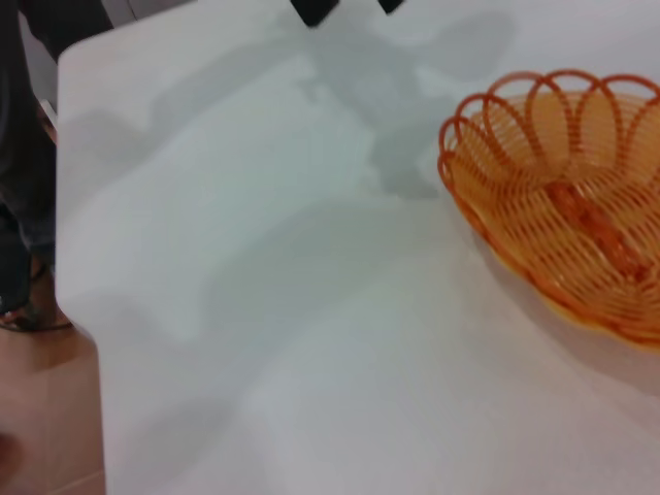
Input: Work out which of the point at (74, 18) and the point at (80, 193) is closer to the camera.
Output: point at (80, 193)
Input: How far does the point at (75, 416) lie from the point of view of this shot? In mm, please. Digits only.
Output: 1267
Input: Along the viewing direction, how far away is the point at (448, 424)? In mm, please. Digits only.
Output: 282
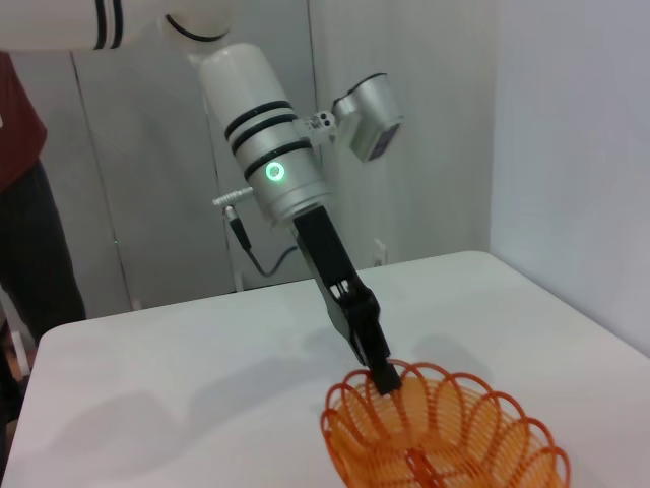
Input: Work out which of the point at (90, 264) and the point at (253, 454) is closer to the camera.
Output: point at (253, 454)
Input: How far does the point at (80, 237) lie from the point of view of this shot? In mm, please. Digits only.
Output: 2062
Input: Along the viewing direction, how far away is the point at (353, 240)? In mm, please. Digits only.
Output: 2041
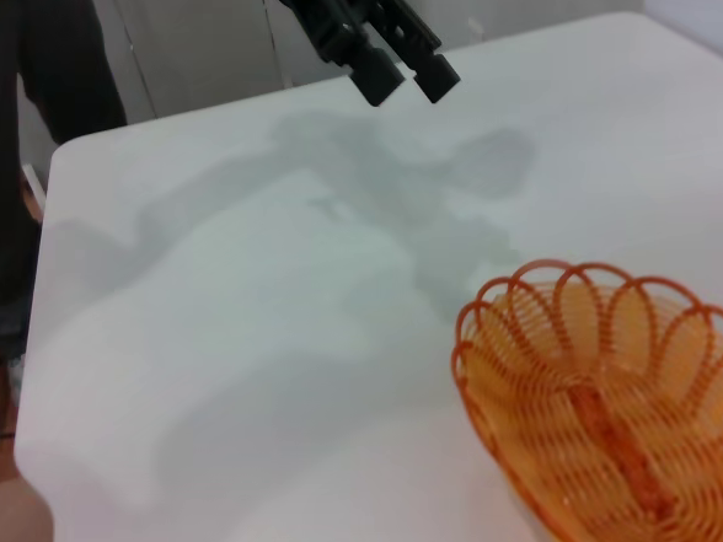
Input: Work out which of the point at (369, 197) and the point at (405, 423) is closer to the camera.
Output: point at (405, 423)
Input: How far does the point at (234, 342) lie from the point of view of this shot? In mm, please. Digits only.
Output: 458
Input: Along the viewing direction, how far away is the point at (81, 121)? In mm, please. Digits only.
Output: 1409
